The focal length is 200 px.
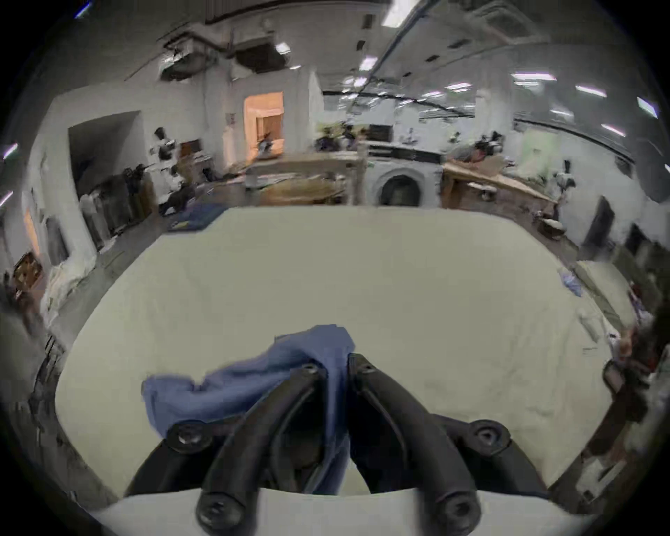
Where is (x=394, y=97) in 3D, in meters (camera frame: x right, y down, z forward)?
(2.138, -6.184, 5.255)

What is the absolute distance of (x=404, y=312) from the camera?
1.310 ft

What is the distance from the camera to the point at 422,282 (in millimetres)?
477

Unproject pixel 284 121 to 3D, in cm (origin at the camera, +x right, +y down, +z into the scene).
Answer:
(-146.5, -427.4, 463.3)

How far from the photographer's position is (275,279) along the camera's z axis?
0.476 m

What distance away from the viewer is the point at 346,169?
1.348m

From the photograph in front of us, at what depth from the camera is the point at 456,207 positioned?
1.930 meters

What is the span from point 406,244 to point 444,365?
1.388 ft

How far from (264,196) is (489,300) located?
5.365 feet

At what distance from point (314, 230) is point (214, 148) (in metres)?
5.778

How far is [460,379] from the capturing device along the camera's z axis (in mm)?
267

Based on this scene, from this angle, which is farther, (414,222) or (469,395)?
(414,222)

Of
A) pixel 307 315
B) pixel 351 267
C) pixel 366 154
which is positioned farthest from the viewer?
pixel 366 154

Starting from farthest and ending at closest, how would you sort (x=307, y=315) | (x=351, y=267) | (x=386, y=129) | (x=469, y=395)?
1. (x=386, y=129)
2. (x=351, y=267)
3. (x=307, y=315)
4. (x=469, y=395)

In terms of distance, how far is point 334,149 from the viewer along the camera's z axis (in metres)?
2.318

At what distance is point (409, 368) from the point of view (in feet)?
0.971

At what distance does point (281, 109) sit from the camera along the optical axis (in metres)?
4.440

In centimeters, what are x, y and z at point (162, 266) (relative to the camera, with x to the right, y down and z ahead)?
(-57.7, -0.6, 50.0)

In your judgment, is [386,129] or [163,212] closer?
[163,212]

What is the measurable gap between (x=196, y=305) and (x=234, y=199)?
3260 millimetres

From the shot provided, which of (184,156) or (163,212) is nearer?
(163,212)

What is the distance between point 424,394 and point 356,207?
0.835 meters

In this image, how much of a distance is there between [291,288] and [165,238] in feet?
2.280
